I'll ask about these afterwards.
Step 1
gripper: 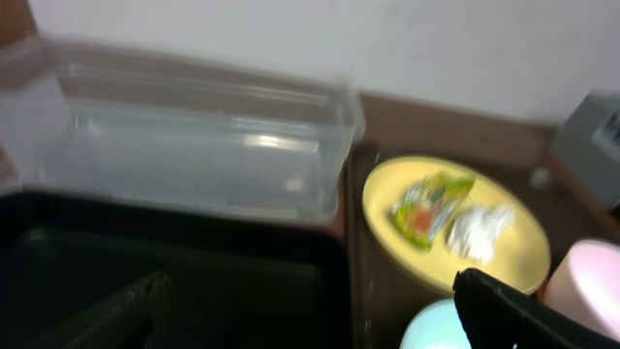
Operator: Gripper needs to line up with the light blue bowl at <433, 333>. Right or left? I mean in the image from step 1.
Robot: right
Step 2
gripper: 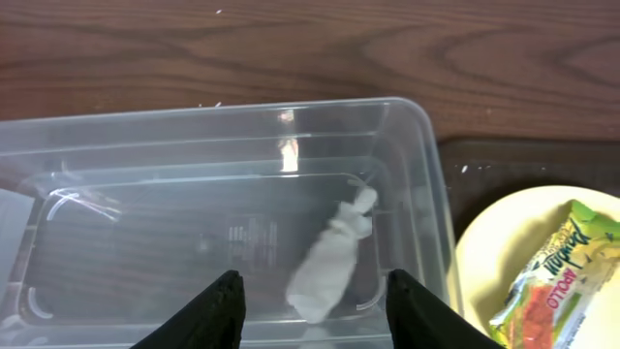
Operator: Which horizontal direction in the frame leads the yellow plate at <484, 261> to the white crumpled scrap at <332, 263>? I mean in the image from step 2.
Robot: left
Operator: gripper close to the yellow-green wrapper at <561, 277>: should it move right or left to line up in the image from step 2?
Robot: right
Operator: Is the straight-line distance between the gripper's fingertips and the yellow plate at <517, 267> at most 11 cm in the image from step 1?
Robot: No.
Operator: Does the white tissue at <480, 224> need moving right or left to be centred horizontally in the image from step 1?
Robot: left
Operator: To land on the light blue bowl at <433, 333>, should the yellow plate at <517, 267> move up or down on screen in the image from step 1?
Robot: down
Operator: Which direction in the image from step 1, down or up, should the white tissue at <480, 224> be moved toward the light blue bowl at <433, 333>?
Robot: down
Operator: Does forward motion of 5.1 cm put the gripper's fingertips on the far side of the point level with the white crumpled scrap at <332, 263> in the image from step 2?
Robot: No.
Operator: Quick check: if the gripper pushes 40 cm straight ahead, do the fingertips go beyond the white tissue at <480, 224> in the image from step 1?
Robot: Yes.
